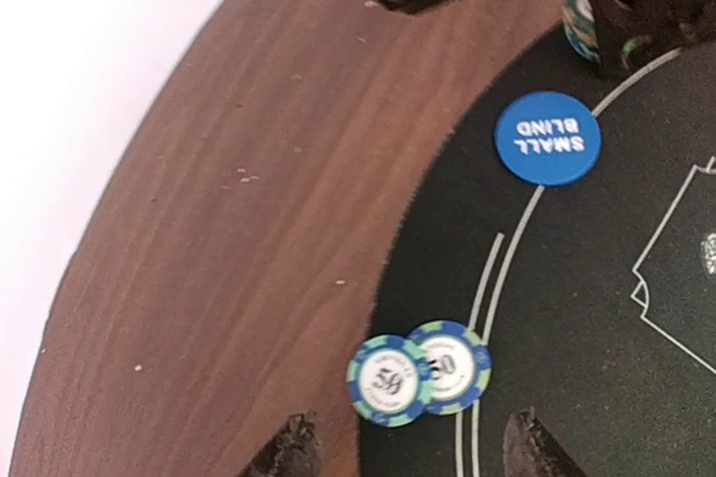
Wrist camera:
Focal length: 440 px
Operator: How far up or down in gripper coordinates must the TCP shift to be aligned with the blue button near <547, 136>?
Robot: 37 mm up.
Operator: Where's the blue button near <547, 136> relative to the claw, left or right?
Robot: Right.
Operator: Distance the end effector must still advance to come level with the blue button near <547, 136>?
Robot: Roughly 128 mm.
